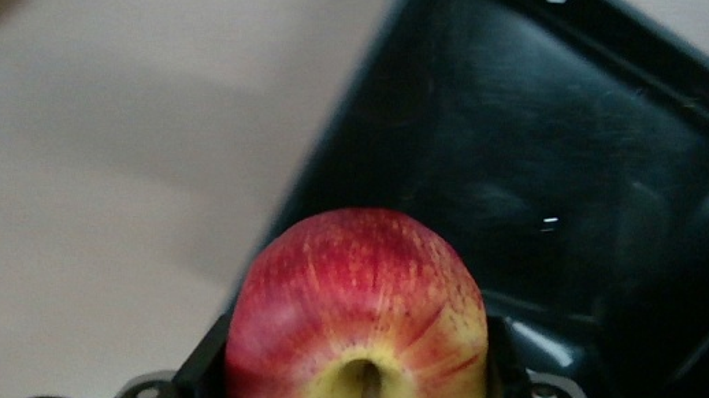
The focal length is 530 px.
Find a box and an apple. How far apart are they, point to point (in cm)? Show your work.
Box: pixel (609, 163), depth ≈ 33.5 cm
Apple: pixel (355, 342), depth ≈ 12.0 cm
Gap in the image plane ≈ 15.0 cm
Depth gap = 33.5 - 12.0 = 21.5 cm
Straight-line distance = sqrt(gap in the image plane^2 + depth gap^2) = sqrt(15.0^2 + 21.5^2) = 26.2 cm
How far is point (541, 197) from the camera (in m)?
0.342
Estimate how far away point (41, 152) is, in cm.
33.7
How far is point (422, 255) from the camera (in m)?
0.134
